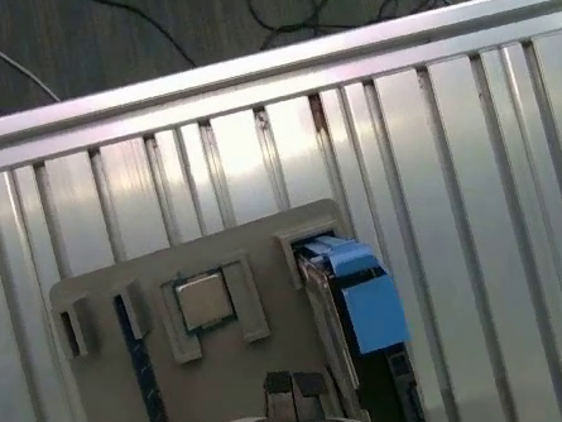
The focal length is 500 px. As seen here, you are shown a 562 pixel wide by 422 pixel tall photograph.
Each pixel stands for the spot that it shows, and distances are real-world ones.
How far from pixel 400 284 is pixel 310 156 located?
0.111 m

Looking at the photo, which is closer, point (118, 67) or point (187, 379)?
point (187, 379)

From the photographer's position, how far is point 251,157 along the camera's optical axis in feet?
1.155

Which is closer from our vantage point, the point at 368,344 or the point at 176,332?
the point at 368,344

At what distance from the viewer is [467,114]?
36.2cm

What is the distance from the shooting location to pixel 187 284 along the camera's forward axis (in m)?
0.329

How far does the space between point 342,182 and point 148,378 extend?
0.612 feet

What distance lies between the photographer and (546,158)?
1.199 feet

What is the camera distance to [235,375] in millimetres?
340

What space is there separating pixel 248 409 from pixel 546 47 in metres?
0.333

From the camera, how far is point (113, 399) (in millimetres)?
335

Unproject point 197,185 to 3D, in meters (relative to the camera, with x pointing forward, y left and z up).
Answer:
(0.349, 0.058, 0.018)

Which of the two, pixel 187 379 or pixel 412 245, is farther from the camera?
pixel 412 245

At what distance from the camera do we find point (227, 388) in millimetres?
340

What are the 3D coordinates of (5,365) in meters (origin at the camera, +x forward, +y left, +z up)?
(0.340, 0.192, -0.108)

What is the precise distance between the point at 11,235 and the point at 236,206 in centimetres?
15.9

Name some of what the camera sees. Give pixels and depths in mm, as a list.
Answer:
- disk [358, 312]: 194 mm
- square processor chip [202, 301]: 330 mm
- memory stick [147, 379]: 324 mm

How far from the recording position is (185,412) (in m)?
0.338
